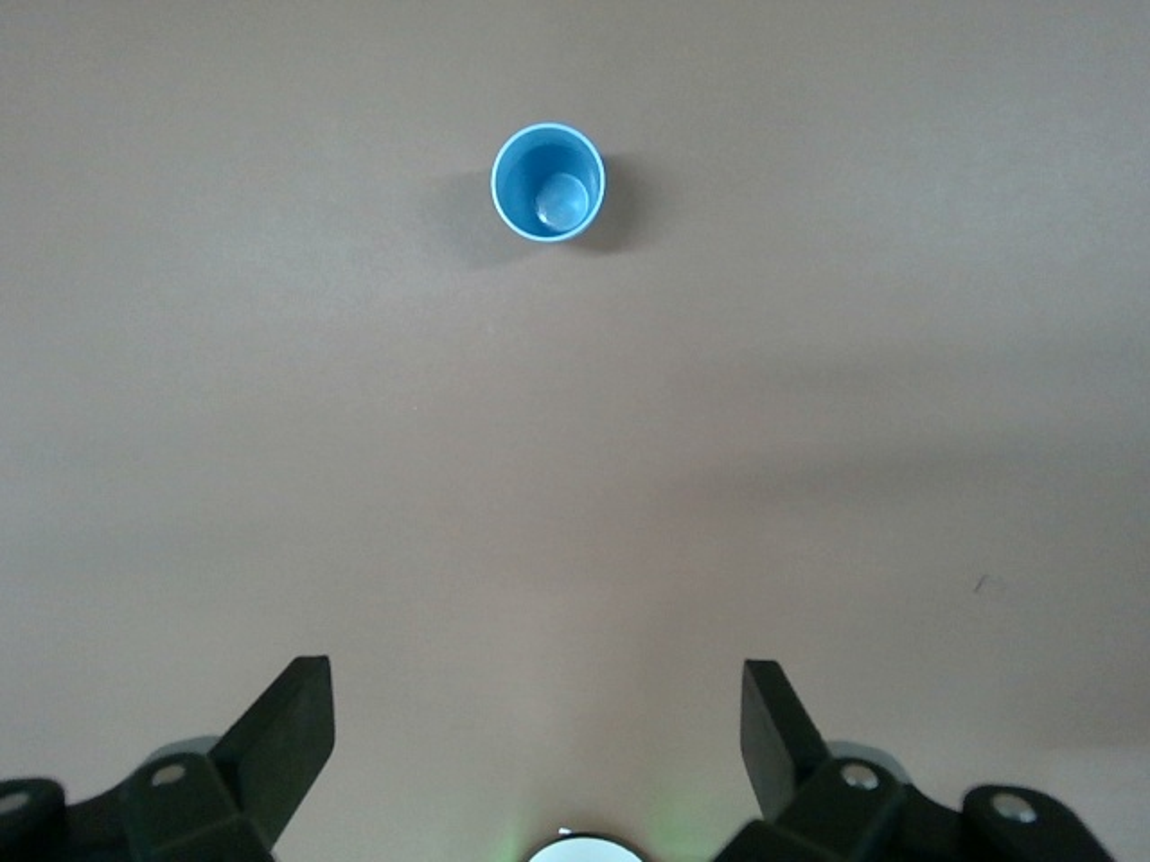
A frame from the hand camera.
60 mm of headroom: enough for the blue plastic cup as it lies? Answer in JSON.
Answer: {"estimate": false}
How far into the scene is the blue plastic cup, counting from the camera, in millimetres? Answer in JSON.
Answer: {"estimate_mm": 570}
